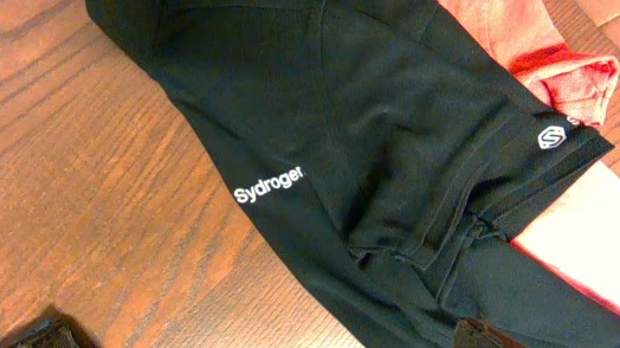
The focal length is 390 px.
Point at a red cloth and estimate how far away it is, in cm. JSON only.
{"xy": [576, 77], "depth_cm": 28.9}
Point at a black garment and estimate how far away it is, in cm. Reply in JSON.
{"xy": [393, 178], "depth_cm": 29.1}
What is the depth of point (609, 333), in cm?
29.0
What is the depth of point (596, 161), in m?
0.293
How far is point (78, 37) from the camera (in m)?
0.310
